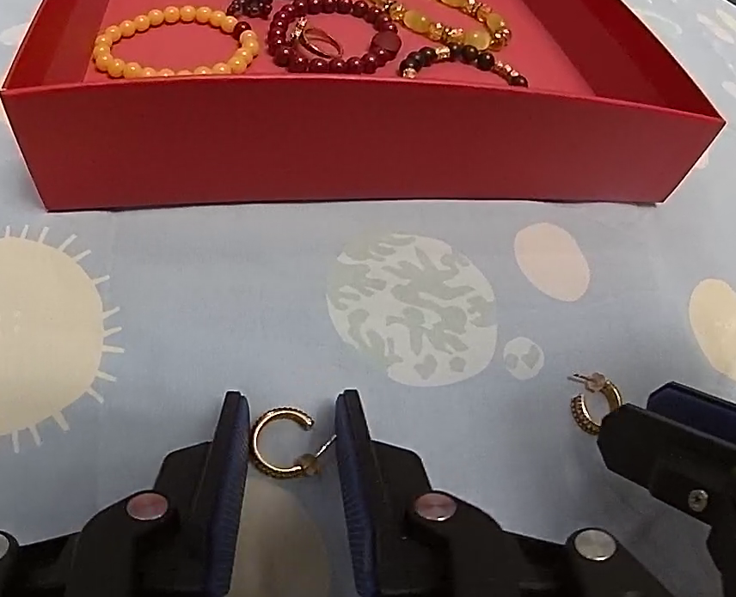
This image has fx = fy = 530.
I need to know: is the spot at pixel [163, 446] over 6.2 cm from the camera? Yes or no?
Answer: yes
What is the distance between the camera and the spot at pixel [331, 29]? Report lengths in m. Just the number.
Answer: 0.218
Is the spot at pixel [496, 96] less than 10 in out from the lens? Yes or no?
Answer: yes
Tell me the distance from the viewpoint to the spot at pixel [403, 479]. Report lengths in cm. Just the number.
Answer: 9.3
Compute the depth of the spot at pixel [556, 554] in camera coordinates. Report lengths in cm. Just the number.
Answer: 7.6
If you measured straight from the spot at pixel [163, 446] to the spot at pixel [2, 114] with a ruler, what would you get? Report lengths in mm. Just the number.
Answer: 143
